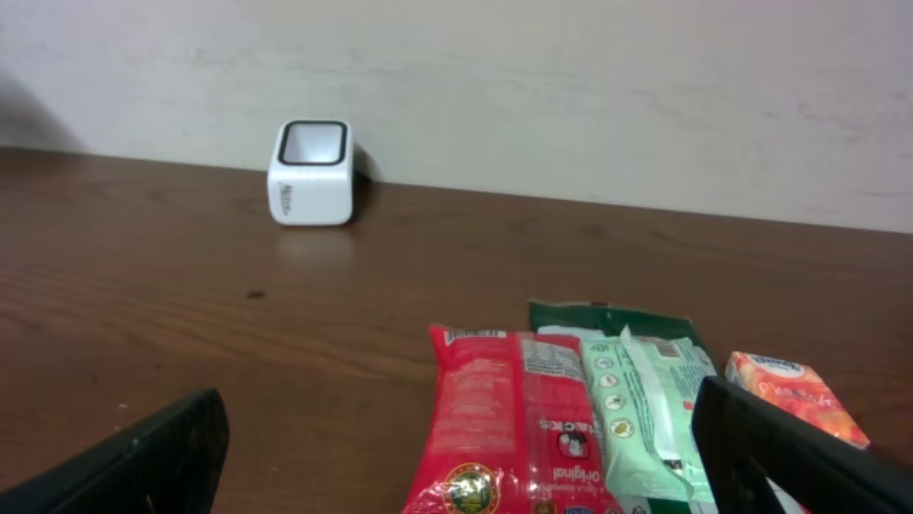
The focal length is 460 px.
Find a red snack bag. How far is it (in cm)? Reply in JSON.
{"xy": [517, 420], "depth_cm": 25.4}
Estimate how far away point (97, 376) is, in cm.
31.6
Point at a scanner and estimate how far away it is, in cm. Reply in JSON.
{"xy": [310, 170], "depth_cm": 48.2}
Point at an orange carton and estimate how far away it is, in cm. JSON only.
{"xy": [792, 391], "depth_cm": 28.5}
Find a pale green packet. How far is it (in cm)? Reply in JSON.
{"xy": [638, 407], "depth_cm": 27.0}
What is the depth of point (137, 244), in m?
0.47
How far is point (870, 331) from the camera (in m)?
0.40
